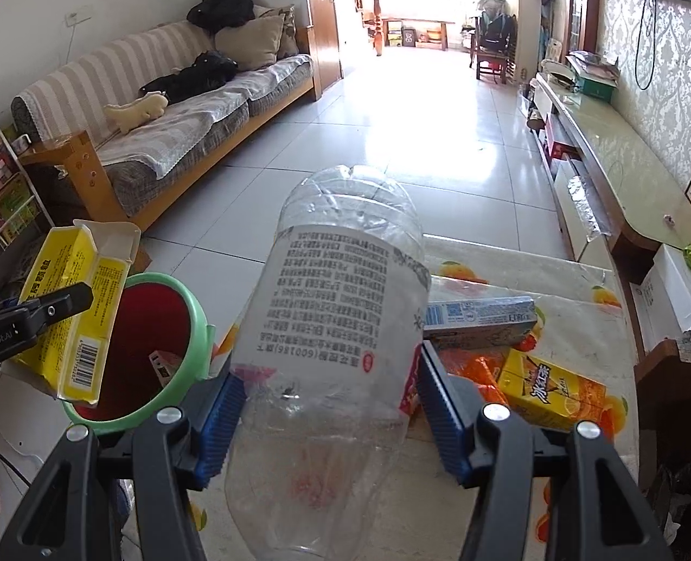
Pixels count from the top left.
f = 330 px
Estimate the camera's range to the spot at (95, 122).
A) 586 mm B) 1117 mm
B

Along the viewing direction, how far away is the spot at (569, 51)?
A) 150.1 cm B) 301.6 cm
A

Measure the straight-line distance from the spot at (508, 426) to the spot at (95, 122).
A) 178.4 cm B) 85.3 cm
A

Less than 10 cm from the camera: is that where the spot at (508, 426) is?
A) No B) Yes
B

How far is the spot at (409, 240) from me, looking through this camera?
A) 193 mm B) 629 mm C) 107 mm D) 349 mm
C

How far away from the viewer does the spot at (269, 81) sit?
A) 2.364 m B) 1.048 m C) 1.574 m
C

